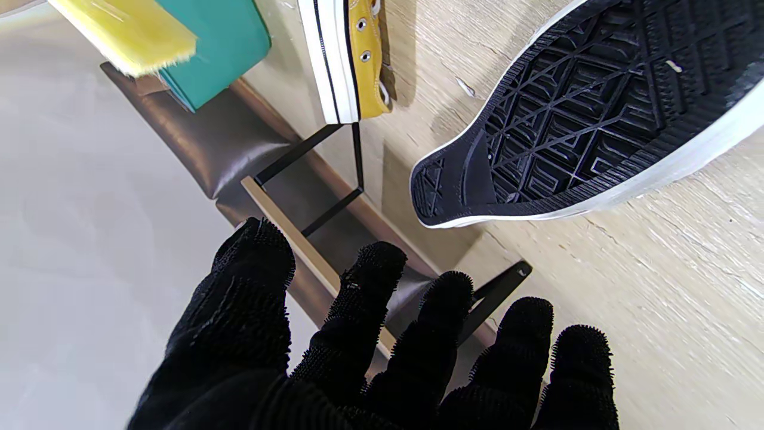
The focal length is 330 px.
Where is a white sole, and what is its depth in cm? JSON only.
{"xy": [324, 27], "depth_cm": 23.0}
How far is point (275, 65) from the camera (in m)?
0.52
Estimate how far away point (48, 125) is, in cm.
55.2
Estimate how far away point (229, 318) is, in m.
0.07
